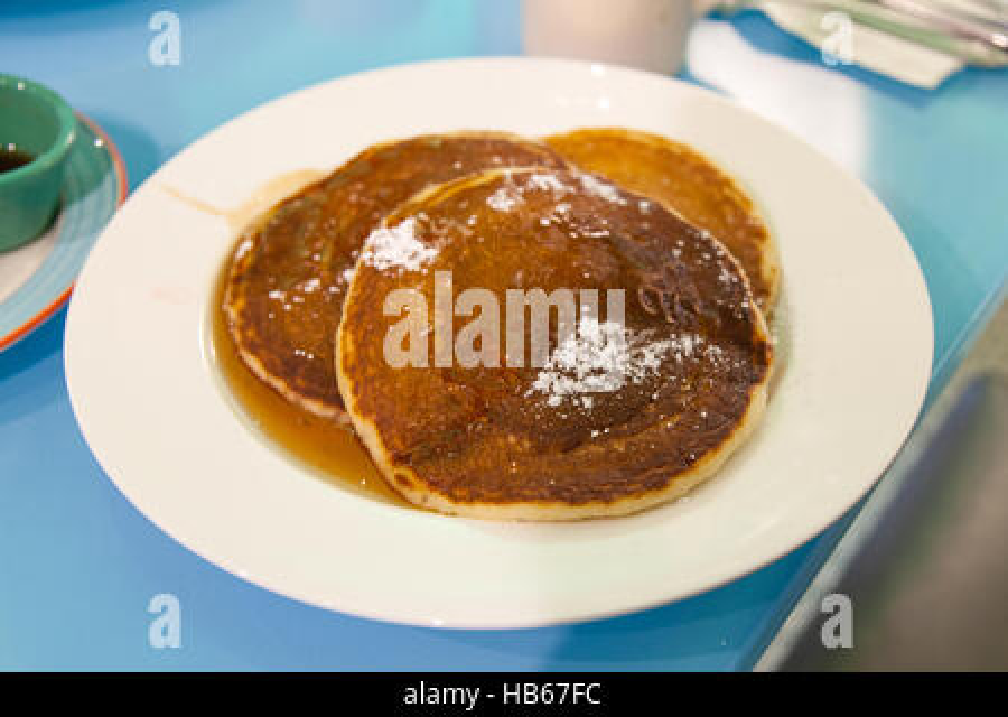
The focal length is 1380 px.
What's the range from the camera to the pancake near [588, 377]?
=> 44.7 cm
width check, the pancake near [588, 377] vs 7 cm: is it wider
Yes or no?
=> yes
